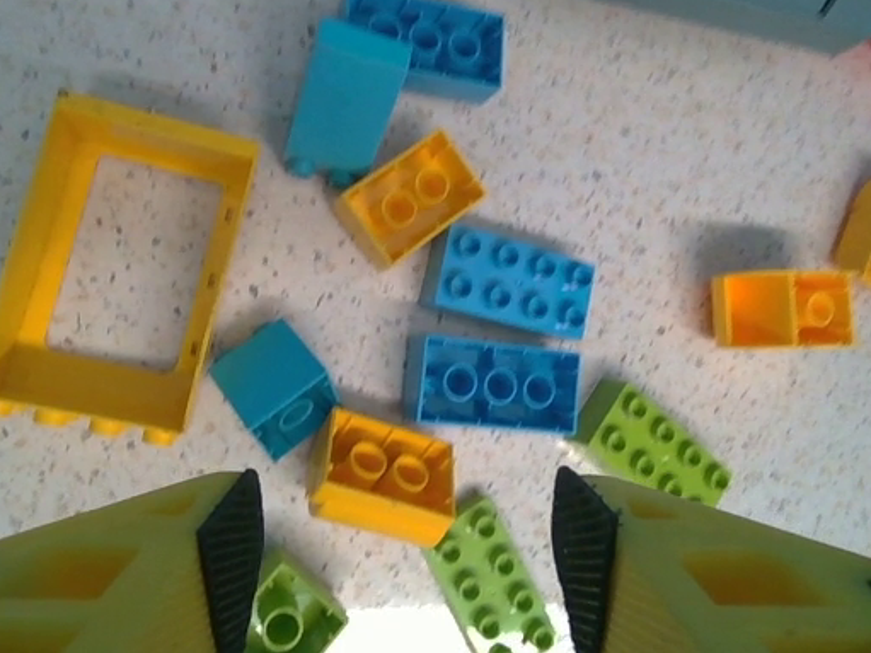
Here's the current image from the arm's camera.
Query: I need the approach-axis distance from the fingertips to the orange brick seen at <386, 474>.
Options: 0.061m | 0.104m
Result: 0.104m
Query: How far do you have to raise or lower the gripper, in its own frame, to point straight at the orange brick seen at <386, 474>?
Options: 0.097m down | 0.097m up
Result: 0.097m down
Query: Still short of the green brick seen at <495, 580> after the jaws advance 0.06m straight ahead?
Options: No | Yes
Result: Yes
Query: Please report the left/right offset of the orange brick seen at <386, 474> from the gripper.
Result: 0.008m to the left
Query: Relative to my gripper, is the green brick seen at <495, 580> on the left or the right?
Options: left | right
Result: right
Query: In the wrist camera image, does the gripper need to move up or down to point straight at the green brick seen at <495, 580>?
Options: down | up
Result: down
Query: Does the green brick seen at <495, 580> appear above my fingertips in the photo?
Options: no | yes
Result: no
